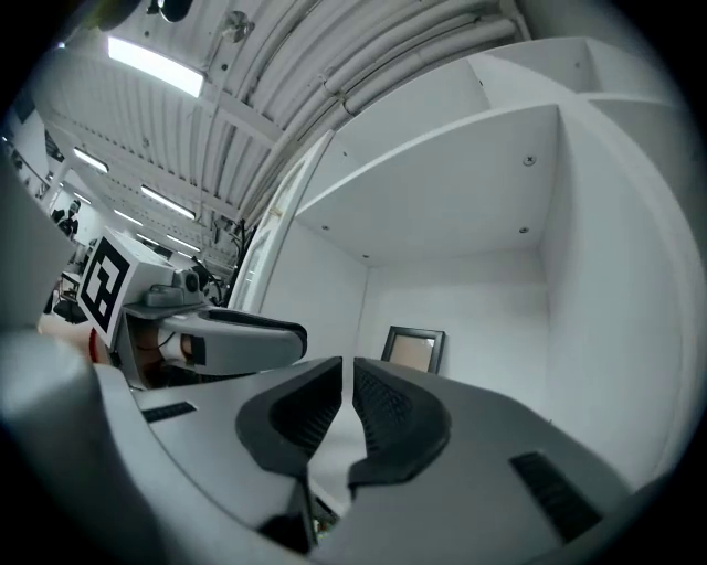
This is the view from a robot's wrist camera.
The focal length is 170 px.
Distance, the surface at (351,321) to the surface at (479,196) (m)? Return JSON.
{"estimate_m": 0.348}
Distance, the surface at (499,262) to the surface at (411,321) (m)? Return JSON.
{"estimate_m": 0.204}
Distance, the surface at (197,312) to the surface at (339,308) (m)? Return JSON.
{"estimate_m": 0.287}
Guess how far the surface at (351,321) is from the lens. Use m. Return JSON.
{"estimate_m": 0.396}
